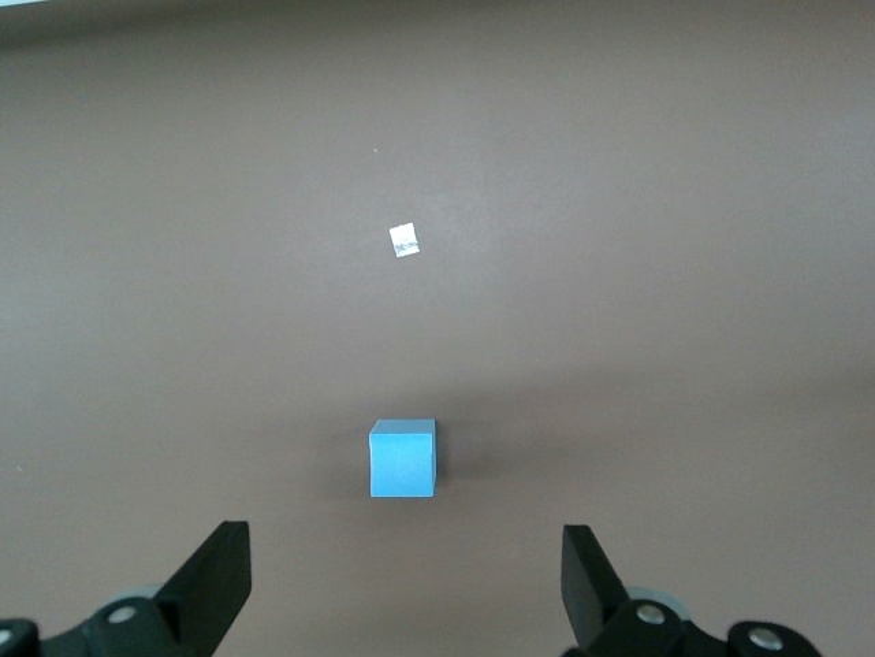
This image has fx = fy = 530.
> Could you tell me how far to the left or right the small white scrap located at (401, 240) is from the fingers? Give it in m.
Left: 0.031 m
> Which vertical adjustment, up or down in the camera picture, aims the jaws straight at the small white scrap located at (401, 240)?
Up
> How far does the arm still need to advance before the fingertips are even with the blue block located at (401, 457)? Give it in m.
0.326 m
> how far sideways is the blue block located at (401, 457) from the tool tip
Give it in m.
Left: 0.028 m
